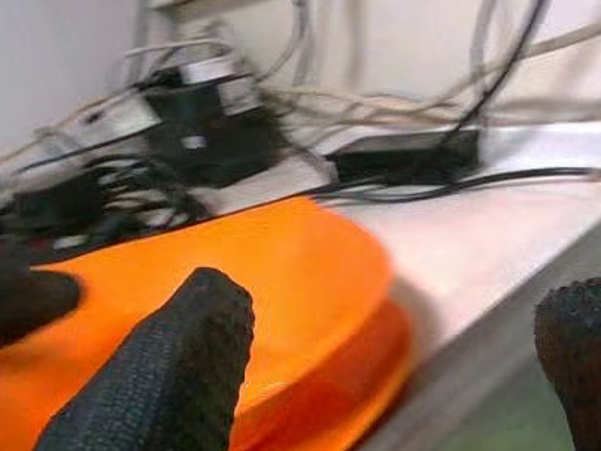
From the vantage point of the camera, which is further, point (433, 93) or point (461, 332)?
point (433, 93)

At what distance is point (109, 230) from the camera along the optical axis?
520 mm

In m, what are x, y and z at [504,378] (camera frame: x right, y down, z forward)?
(0.086, 0.065, 0.240)

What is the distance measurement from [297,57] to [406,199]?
0.269 metres

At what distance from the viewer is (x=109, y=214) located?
537mm

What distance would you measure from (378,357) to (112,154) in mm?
525

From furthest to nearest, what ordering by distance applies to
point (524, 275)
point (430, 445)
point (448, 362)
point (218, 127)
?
point (218, 127) → point (524, 275) → point (448, 362) → point (430, 445)

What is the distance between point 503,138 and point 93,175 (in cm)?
35.4

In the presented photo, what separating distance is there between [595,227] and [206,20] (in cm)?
59.8

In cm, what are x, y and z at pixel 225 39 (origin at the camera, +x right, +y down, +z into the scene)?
(-9.0, -22.9, 76.0)

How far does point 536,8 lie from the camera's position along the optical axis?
1.131ft

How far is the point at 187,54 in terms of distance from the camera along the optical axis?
746 mm

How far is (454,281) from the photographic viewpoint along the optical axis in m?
0.324

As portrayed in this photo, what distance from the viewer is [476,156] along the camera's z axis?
47.8cm

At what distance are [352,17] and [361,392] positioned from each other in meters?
0.452

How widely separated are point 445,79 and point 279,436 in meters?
0.392

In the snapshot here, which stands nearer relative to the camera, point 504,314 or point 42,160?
point 504,314

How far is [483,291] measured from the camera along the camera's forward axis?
1.000 feet

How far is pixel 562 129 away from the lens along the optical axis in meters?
0.438

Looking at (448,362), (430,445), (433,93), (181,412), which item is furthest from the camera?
(433,93)

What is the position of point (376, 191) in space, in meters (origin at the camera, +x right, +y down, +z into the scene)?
(0.066, -0.028, 0.507)

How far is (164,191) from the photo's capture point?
0.604 metres

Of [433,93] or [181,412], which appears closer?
[181,412]
